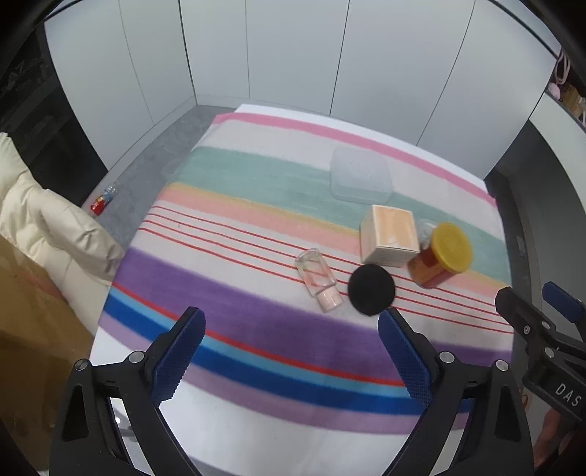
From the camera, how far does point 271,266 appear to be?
235 mm

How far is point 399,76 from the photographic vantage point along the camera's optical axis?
0.67 meters

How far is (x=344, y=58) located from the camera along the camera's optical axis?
27.48 inches

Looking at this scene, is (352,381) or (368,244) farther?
(368,244)

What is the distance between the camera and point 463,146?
779 mm

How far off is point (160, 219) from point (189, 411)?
0.23m

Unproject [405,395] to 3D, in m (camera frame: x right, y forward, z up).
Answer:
(0.119, 0.175, -0.155)

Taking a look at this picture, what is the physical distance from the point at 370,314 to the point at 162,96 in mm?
1404

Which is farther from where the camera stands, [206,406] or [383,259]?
[383,259]

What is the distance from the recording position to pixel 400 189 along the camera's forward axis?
0.973 feet

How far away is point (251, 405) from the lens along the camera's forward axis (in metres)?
0.17

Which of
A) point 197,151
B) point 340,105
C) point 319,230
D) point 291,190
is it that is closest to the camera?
point 319,230

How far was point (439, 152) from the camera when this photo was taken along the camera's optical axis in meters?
0.89

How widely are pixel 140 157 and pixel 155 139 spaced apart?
15.4 cm

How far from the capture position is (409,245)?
20.4 cm

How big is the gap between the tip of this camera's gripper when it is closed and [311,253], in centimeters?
9.9

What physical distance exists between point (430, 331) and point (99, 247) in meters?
0.41

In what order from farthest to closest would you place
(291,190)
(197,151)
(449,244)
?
(197,151), (291,190), (449,244)

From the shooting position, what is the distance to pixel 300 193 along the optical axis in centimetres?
28.0

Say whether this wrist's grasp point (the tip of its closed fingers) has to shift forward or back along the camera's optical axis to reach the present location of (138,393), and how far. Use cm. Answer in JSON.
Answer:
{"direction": "back", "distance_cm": 8.5}

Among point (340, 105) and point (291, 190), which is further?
point (340, 105)

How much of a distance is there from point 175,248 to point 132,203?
85.4cm

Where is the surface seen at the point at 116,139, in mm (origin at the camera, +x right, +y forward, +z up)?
(-877, 768, 538)

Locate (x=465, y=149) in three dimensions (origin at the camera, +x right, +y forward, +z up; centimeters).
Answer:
(85.9, 78.5, 48.3)

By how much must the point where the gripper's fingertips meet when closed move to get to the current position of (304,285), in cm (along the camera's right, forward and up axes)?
(1.4, 9.7, -0.4)

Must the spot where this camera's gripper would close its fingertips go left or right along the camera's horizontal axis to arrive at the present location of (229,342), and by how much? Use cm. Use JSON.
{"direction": "left", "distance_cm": 6.0}

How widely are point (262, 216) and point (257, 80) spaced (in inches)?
43.38
